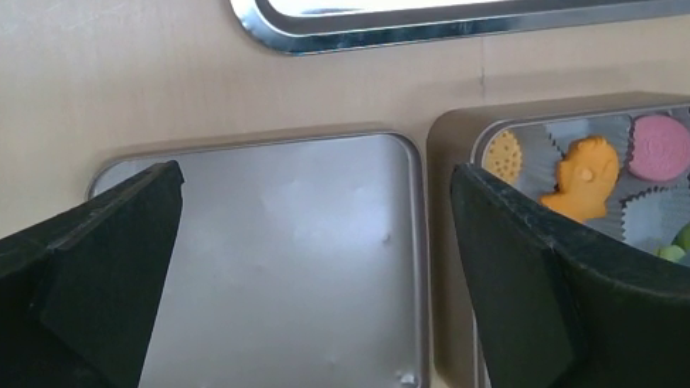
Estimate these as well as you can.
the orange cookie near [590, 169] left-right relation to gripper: right
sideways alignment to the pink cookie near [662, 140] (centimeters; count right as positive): 21.8
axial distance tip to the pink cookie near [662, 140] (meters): 0.128
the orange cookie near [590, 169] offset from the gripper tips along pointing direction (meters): 0.096
